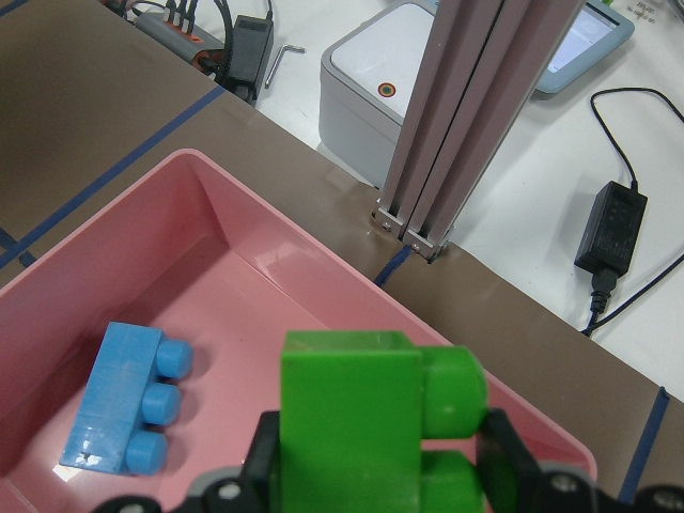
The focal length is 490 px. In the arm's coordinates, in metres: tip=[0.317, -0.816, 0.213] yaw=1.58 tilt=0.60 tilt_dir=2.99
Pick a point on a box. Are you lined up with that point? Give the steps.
Box: at (188, 255)
Spot straight below the gripper: (381, 438)
Error right in the picture ~ -0.118 m
Error up in the picture ~ 0.169 m
Picture right, in the arm's axes = (cos(yaw), sin(yaw)) = (cos(1.58), sin(1.58)) = (-0.009, 1.000)
Picture up, in the arm's axes = (-sin(yaw), cos(yaw)) = (-1.000, -0.009)
Move = error right * picture right + error up * picture up = -0.118 * (-0.009, 1.000) + 0.169 * (-1.000, -0.009) = (-0.168, -0.120) m
New position = tip + move = (0.317, -0.816) + (-0.168, -0.120) = (0.149, -0.936) m
Distance to move = sqrt((-0.168)**2 + (-0.120)**2) = 0.206 m
Lined up (within 0.02 m)? 0.206 >= 0.02, so no
